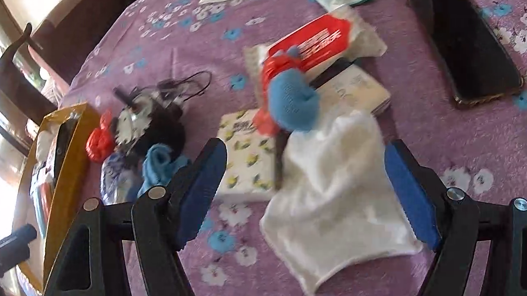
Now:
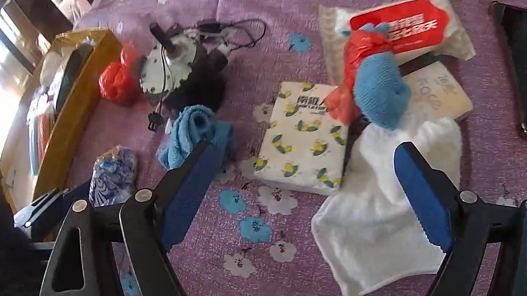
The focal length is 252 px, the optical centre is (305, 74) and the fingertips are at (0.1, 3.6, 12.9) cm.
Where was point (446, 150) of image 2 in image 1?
[360, 137]
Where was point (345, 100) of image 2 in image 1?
[269, 117]
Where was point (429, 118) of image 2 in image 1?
[342, 114]
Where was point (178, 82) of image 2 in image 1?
[143, 130]
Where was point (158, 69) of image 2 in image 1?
[127, 124]
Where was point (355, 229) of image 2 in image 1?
[298, 224]
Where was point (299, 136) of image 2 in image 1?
[236, 154]
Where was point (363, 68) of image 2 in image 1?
[271, 88]
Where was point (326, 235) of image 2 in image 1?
[276, 234]
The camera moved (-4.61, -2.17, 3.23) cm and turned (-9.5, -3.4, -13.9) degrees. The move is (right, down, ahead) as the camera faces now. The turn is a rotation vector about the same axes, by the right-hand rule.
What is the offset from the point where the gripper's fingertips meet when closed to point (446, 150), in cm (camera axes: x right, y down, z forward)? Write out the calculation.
Same point in image 1: (360, 137)
Lens distortion: too large to triangulate
Depth by eye ~ 12.6 cm
Right of the camera ~ 8.3 cm
Down from the camera ~ 4.5 cm
From the fingertips = (right, down, depth) - fingertips = (8.3, 4.5, 12.6) - (0.1, 3.6, 12.9) = (8.2, 0.9, -0.3) cm
Between the fingers? no
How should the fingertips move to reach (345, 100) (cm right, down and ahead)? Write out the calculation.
Same point in image 1: (269, 117)
Lens distortion: small
With the camera's turn undone = (269, 117) rotated by (9.5, 3.4, 13.9) degrees = (280, 67)
Disparity in x = 280 - 345 = -65 px
Pixels from centre = 280 - 305 = -25 px
Depth = (focal length * move right - pixels from centre * move ahead) / disparity = (252 * (-4.61) - (-25) * 3.23) / (-65) = (-1161.72 - (-80.75)) / (-65) = -1080.97 / (-65) = 16.6 cm
Right of the camera = (x - centre x) * depth / focal length = (345 - 305) * 16.6 / 252 = 2.6 cm
Down from the camera = (y - centre y) * depth / focal length = (100 - 74) * 16.6 / 252 = 1.7 cm
From the fingertips = (right, down, depth) - fingertips = (2.6, 1.7, 16.6) - (0.1, 3.6, 12.9) = (2.5, -1.9, 3.7) cm
Between the fingers? no
